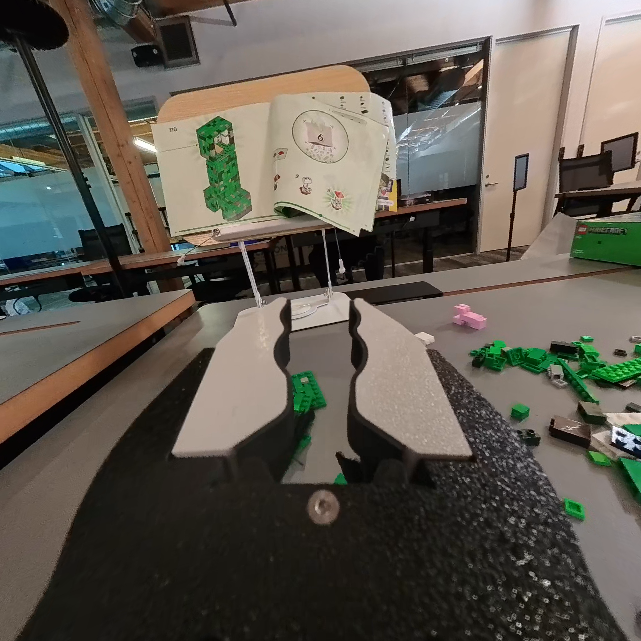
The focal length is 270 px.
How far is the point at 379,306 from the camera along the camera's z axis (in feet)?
1.605

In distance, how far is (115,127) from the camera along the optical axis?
2158mm

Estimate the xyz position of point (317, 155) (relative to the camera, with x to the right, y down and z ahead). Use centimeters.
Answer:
(-0.4, -23.5, 38.4)

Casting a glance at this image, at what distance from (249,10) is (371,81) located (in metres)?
1.483

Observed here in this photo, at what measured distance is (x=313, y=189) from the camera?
14.67 inches

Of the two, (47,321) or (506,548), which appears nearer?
(506,548)

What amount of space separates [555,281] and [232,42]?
13.599ft

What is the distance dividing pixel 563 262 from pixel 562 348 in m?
0.427

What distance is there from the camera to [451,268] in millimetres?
3386

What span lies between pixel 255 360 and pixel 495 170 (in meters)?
4.642

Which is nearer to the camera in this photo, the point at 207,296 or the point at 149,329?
the point at 149,329

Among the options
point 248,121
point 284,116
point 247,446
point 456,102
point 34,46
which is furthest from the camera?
point 456,102

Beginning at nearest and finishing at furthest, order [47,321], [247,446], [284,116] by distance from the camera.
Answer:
[247,446], [284,116], [47,321]

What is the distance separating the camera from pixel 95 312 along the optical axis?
1.850ft

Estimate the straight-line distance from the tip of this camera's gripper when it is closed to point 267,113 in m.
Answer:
0.419

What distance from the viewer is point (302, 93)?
1.348ft

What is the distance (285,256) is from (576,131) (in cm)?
404.5

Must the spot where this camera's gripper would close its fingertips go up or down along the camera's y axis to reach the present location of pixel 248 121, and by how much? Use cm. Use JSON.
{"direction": "up", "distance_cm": 30.0}

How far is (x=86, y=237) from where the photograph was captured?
8.813 feet

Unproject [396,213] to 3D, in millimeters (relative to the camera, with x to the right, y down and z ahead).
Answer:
(447, -630, 1588)

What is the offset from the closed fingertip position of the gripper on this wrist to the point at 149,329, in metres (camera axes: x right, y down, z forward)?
(-0.296, 0.025, 0.320)

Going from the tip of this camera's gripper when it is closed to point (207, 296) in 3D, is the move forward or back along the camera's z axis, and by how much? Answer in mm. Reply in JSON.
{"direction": "forward", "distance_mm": 1988}

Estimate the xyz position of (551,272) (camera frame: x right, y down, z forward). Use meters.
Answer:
(0.448, -0.093, 0.521)

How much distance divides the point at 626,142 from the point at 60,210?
6604 mm

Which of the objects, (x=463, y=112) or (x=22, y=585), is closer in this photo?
(x=22, y=585)

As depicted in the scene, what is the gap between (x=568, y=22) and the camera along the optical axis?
2990 mm

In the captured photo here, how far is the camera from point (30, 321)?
0.566m
